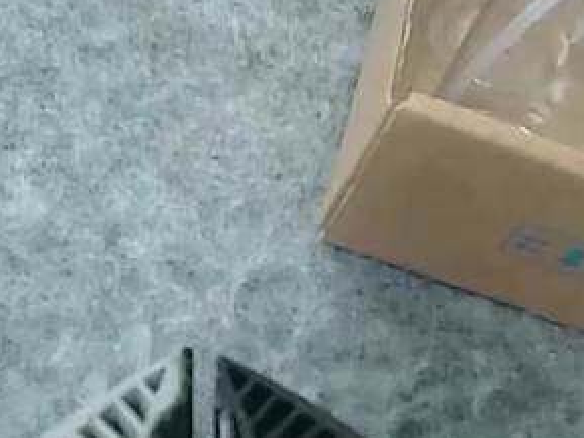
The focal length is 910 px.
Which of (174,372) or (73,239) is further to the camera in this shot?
(73,239)

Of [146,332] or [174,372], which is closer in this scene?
[174,372]

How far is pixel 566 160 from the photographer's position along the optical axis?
0.468 feet

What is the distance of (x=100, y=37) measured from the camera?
0.202m

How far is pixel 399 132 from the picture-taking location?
144 millimetres

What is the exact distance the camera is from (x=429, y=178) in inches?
6.06

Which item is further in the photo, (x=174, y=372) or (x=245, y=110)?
(x=245, y=110)

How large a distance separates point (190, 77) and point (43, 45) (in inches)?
1.26

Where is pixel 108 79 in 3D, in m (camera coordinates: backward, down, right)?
(-0.197, -0.030, -0.039)

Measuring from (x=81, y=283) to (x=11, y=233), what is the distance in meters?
0.017

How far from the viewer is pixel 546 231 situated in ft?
0.520

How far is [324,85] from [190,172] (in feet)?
0.130

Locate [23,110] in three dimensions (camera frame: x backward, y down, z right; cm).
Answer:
(-18.9, -2.2, -5.5)

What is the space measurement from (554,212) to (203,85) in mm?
85

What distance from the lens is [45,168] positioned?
183mm

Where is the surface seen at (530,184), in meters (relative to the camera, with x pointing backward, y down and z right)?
(-0.148, -0.006, 0.039)

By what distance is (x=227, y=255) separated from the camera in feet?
0.599

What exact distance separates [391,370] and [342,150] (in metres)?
0.046

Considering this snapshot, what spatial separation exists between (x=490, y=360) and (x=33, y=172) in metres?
0.099

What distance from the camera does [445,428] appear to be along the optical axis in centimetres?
17.4

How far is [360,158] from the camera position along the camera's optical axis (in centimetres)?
15.6
